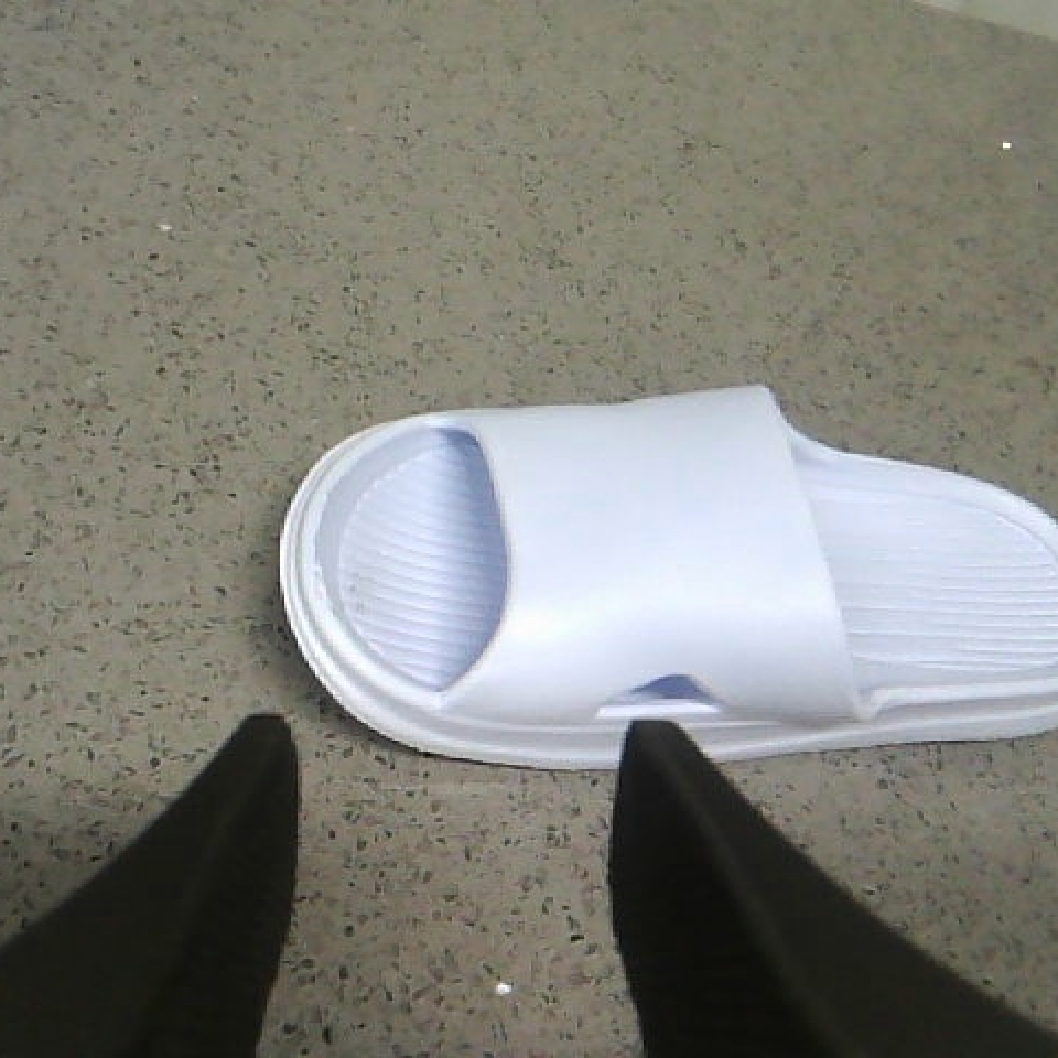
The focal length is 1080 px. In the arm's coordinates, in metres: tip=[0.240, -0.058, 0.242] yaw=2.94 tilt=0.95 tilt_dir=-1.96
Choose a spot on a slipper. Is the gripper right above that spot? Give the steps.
Slipper: at (516, 583)
Going straight down, the gripper lands at: (273, 982)
Error right in the picture ~ 0.039 m
Error up in the picture ~ 0.077 m
Picture right, in the arm's axes = (cos(yaw), sin(yaw)) = (cos(2.94), sin(2.94)) = (-0.980, 0.200)
Picture up, in the arm's axes = (-sin(yaw), cos(yaw)) = (-0.200, -0.980)
Move = error right * picture right + error up * picture up = 0.039 * (-0.980, 0.200) + 0.077 * (-0.200, -0.980) = (-0.054, -0.068) m
Goal = tip + move = (0.240, -0.058) + (-0.054, -0.068) = (0.186, -0.126) m
Distance to move = sqrt((-0.054)**2 + (-0.068)**2) = 0.087 m
Lined up (within 0.02 m)? 0.087 >= 0.02, so no
